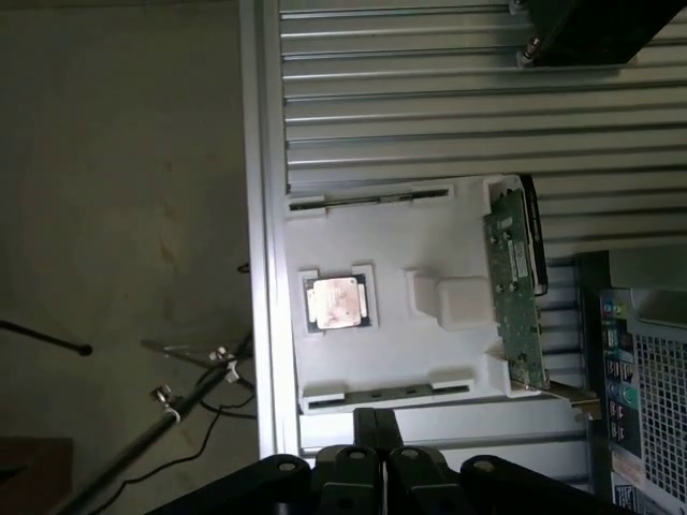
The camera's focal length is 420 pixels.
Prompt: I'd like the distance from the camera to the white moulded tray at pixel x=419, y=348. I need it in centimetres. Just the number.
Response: 37.4

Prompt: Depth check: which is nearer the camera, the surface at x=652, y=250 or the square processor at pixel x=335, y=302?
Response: surface at x=652, y=250

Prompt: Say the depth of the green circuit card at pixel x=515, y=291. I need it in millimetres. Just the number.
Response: 324

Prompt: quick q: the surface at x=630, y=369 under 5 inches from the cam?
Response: nope

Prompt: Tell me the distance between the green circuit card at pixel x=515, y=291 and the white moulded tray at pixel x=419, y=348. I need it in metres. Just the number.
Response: 0.098

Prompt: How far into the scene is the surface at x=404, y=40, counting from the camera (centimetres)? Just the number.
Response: 39.1

